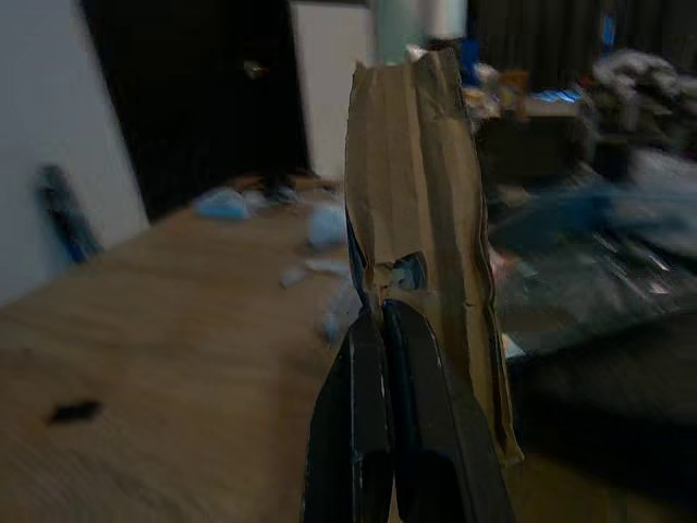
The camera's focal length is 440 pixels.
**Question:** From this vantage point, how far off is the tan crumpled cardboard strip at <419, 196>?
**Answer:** About 5.3 in from the camera.

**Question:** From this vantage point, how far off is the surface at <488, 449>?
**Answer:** About 2.6 in from the camera.

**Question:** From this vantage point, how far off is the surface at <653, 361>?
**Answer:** About 7.9 in from the camera.

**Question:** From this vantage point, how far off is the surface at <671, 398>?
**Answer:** About 7.3 in from the camera.

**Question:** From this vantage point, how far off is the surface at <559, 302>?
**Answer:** About 9.2 in from the camera.

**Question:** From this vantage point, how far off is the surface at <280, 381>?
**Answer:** About 11.9 in from the camera.

